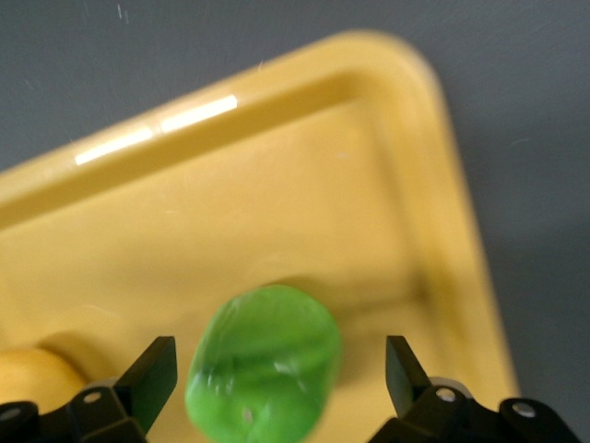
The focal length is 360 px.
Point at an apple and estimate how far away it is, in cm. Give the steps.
Position in the image: (263, 365)
Edge pixels: (199, 344), (329, 393)
Apparent size = sqrt((329 - 199)^2 + (393 - 344)^2) = 139 px
Actual size ≈ 6.2 cm
Distance = focal length * actual size / apparent size = 360 * 6.2 / 139 = 16.1 cm
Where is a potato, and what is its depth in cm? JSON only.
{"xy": [26, 378], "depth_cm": 19.2}
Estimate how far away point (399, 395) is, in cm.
12.7
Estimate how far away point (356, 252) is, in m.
0.194
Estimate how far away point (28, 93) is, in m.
0.202
